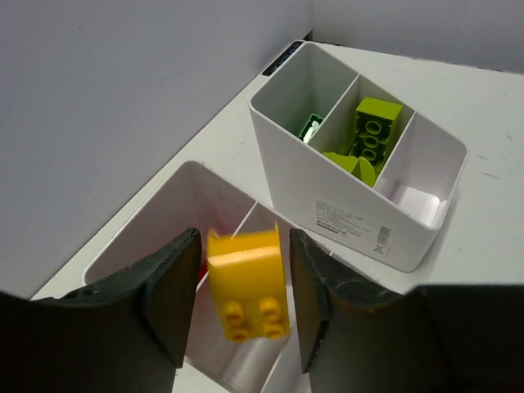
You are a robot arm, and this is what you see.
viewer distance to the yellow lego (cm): 13.0
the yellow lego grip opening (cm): 3.0
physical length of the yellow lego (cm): 4.6
